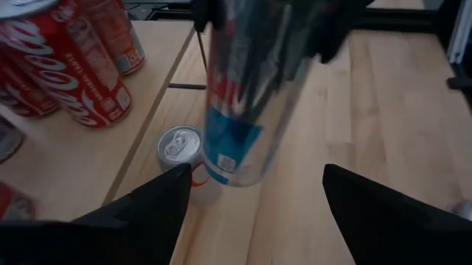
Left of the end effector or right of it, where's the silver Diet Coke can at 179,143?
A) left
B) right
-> A) left
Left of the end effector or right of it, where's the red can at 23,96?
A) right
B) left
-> B) left
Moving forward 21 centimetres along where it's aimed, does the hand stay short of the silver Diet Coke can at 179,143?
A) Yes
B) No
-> B) No
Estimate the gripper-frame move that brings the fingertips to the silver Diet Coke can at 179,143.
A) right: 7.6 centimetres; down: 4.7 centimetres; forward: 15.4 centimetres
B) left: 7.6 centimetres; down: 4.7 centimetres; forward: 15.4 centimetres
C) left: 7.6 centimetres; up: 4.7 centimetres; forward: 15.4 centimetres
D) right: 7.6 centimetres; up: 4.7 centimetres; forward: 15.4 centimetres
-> B) left: 7.6 centimetres; down: 4.7 centimetres; forward: 15.4 centimetres
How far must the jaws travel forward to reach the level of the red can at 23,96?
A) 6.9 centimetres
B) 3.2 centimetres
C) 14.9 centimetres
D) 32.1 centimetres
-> C) 14.9 centimetres
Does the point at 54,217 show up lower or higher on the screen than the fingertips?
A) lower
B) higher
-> A) lower
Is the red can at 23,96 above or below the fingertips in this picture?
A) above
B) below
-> A) above
